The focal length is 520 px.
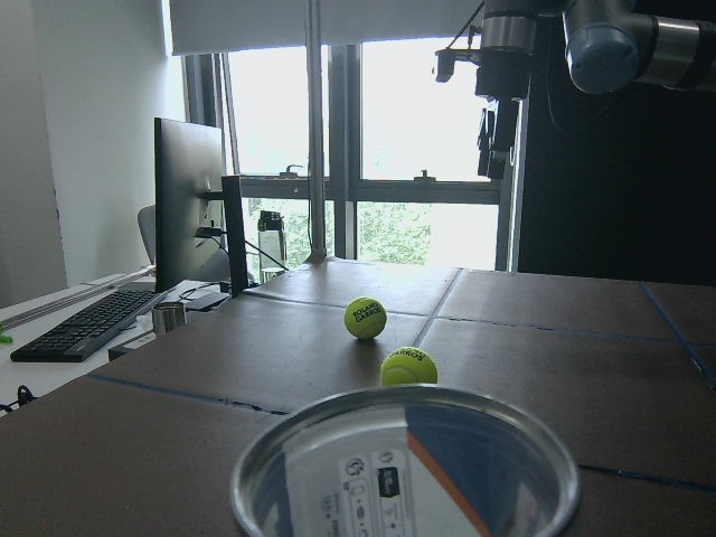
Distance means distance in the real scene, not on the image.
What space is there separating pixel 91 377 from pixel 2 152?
1858mm

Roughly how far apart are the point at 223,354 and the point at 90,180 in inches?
71.54

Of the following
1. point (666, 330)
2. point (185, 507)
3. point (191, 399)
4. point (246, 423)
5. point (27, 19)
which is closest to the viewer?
point (185, 507)

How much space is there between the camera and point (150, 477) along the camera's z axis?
0.48 m

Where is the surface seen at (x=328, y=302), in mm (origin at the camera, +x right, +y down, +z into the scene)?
(-60, 61, 1026)

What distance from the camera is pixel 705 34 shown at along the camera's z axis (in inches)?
24.76

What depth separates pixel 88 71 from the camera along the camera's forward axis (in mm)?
2216

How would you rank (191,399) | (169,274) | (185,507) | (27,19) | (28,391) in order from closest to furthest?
1. (185,507)
2. (191,399)
3. (28,391)
4. (169,274)
5. (27,19)

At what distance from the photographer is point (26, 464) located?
502 millimetres

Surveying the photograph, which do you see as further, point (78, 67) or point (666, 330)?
point (78, 67)

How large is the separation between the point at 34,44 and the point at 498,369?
83.81 inches

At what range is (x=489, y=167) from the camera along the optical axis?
0.75 metres

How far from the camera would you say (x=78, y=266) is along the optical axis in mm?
2182

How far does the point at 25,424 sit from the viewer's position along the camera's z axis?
57.6 centimetres

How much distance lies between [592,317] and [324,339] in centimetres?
49.1

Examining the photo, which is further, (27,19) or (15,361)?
(27,19)

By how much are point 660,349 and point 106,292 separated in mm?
1341

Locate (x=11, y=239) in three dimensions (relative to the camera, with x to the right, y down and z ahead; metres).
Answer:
(-1.443, -0.131, 2.158)

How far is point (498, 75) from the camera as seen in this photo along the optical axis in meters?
0.70

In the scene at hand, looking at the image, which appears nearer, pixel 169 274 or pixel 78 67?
pixel 169 274

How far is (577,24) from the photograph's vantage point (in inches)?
25.34

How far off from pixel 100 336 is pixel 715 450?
1052 millimetres

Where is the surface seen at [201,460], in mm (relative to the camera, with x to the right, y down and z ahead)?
(-154, 185, 511)
